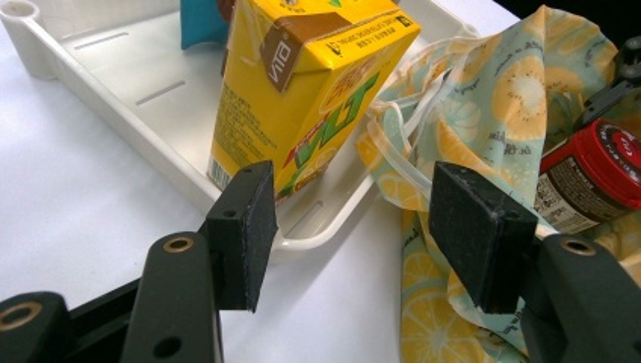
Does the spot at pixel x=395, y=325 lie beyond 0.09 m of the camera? yes
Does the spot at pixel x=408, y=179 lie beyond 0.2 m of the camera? no
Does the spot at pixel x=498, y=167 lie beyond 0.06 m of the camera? yes
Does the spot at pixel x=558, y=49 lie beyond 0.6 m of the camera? no
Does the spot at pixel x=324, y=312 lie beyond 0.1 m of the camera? yes
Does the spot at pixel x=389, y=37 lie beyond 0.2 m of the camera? no
